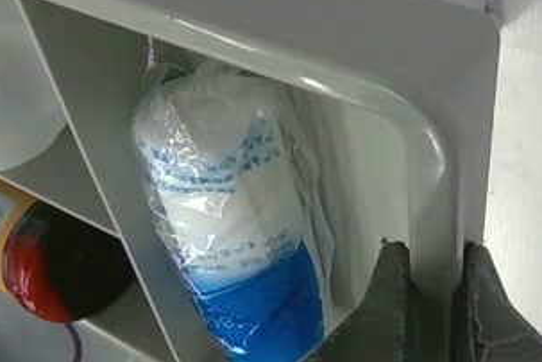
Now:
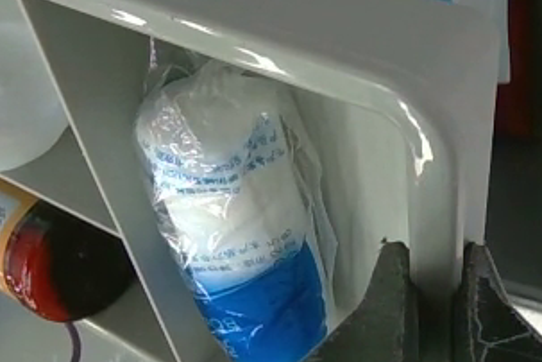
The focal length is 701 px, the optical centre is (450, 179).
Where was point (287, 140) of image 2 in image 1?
moved
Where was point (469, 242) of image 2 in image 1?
on the gripper
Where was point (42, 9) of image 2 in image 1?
moved
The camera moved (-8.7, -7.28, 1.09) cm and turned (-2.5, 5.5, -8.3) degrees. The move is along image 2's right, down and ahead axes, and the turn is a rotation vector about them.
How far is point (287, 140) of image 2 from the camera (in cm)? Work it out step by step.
Same point in image 1: it moved, so can't triangulate
Estimated depth ≈ 15.7 cm
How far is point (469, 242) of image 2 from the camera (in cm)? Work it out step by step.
Same point in image 1: it moves with the camera, so can't triangulate
Estimated depth ≈ 12.4 cm
